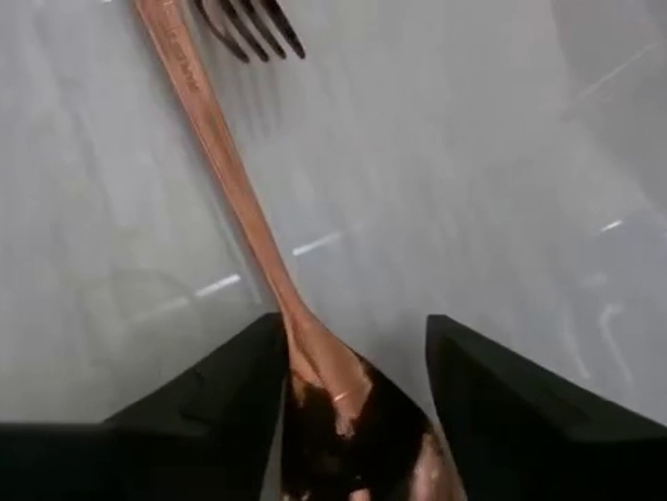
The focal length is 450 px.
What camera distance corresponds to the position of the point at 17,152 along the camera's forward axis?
0.248ft

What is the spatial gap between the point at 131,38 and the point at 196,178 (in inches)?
1.18

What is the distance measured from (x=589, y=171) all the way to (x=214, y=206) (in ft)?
0.278

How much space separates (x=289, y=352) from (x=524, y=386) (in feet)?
0.134

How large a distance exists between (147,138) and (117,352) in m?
0.039

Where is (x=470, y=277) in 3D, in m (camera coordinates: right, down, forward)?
(0.028, 0.006, 0.094)

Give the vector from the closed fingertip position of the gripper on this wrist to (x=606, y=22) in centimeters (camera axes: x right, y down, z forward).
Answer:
(6.5, -7.7, 0.9)

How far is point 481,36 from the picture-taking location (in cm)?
10.3

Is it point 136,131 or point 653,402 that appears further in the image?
point 653,402

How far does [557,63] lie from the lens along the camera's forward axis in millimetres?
108

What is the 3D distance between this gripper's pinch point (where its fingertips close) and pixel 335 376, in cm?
2.4

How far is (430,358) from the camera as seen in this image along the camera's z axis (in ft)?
0.309

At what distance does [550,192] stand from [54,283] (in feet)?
0.332

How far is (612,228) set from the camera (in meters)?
0.106

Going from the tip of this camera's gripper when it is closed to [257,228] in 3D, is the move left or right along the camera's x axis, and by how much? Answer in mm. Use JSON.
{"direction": "left", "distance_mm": 19}

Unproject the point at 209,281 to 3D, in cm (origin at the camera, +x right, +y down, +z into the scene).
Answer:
(-2.3, 0.6, 8.1)

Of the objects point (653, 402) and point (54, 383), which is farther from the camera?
point (653, 402)

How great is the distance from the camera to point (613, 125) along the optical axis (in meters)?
0.111

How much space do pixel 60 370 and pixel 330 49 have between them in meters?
0.079

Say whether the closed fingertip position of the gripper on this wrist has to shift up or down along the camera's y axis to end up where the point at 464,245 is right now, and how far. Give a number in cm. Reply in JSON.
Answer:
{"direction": "up", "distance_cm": 2.0}

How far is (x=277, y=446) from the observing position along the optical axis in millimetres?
85

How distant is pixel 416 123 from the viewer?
9.6 cm

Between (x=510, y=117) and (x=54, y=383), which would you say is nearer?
(x=54, y=383)

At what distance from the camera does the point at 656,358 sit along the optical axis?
0.108m

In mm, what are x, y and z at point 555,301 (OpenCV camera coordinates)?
(47, 11, 98)
